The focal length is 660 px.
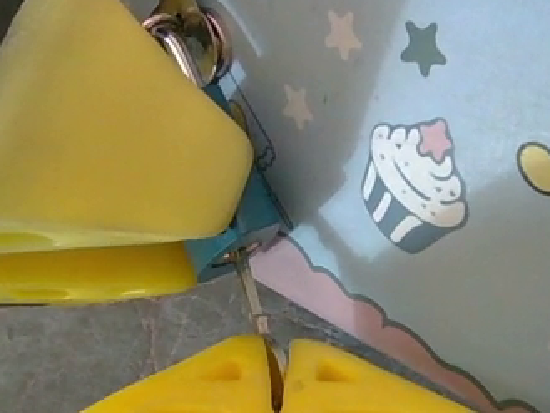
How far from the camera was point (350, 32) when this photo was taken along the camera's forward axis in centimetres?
8.9

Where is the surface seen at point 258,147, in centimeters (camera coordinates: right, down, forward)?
(-0.3, -1.0, 11.2)

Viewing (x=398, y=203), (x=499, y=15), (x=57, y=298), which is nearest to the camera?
(x=499, y=15)

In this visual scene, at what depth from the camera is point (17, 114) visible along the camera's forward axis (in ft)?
0.238

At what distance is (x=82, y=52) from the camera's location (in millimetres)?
77

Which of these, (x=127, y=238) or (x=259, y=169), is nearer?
(x=127, y=238)

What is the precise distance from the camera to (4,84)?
73 millimetres

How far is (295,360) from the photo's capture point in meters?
0.086

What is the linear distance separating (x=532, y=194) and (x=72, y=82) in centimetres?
5.6

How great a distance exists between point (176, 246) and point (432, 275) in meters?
0.043

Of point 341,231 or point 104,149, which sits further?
point 341,231

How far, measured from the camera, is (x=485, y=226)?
84 millimetres

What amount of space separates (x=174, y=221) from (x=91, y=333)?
0.579 feet

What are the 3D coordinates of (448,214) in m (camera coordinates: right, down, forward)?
(0.023, 0.001, 0.088)

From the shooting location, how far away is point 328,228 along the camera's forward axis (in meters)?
0.107

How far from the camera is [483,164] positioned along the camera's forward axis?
81 millimetres

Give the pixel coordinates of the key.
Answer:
[254, 300]

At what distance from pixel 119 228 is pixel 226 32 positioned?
42 millimetres
